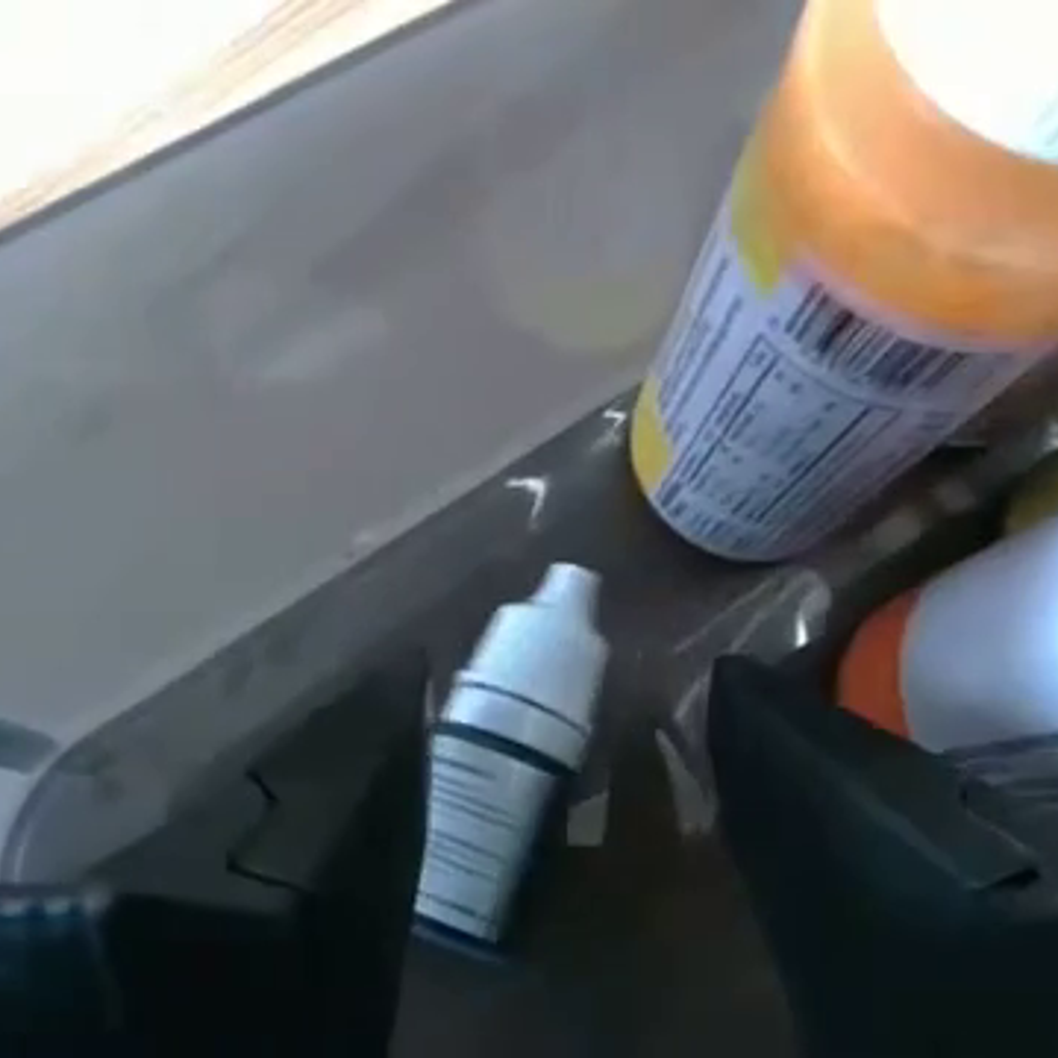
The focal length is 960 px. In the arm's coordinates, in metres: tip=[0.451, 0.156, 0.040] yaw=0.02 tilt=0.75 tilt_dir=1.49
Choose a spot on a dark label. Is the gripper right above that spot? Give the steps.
Dark label: pixel (518, 753)
Where the gripper would land: (574, 726)
Gap right in the picture ~ -0.007 m
Gap up in the picture ~ -0.003 m
Picture right, in the arm's axes = (cos(yaw), sin(yaw)) = (cos(0.02), sin(0.02)) = (1.000, 0.020)
Picture up, in the arm's axes = (-sin(yaw), cos(yaw)) = (-0.020, 1.000)
Move = gap right * picture right + gap up * picture up = -0.007 * (1.000, 0.020) + (-0.003) * (-0.020, 1.000) = (-0.007, -0.003) m
New position = tip + move = (0.451, 0.156) + (-0.007, -0.003) = (0.444, 0.153) m
Distance to move = sqrt((-0.007)**2 + (-0.003)**2) = 0.008 m
Lined up (within 0.02 m)? 0.008 < 0.02, so yes
